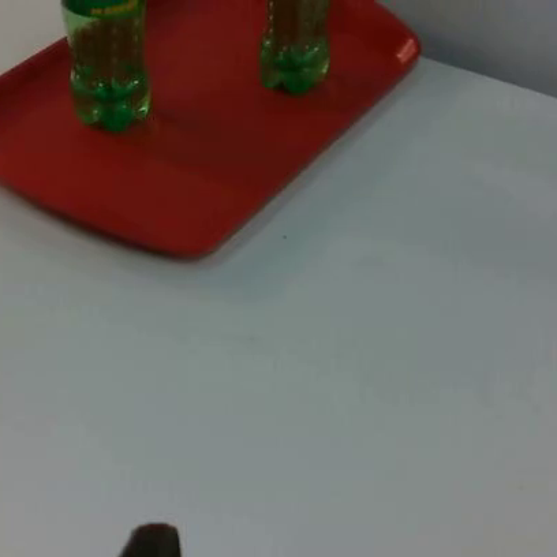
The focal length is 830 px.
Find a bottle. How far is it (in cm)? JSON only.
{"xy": [109, 88], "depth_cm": 63.4}
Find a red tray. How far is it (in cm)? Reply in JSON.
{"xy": [171, 184], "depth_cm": 61.3}
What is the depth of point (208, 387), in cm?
49.3
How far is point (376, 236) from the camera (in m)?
0.586
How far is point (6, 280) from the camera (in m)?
0.551
